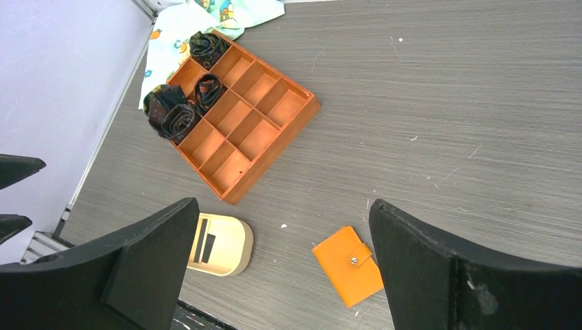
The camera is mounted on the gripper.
From the end effector fingertips to the orange wallet @ (342, 254) it is 35cm.
